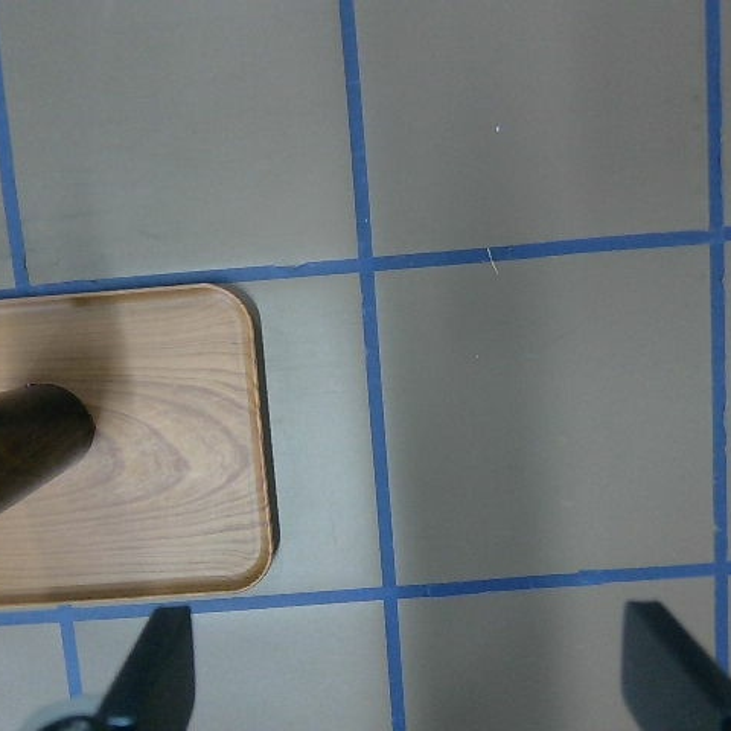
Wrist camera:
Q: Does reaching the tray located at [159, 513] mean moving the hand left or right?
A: Left.
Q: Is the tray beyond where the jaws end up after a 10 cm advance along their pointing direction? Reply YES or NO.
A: YES.
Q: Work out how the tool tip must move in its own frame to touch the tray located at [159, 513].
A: 15.1 cm to the left, 8.7 cm down, 34.8 cm forward.
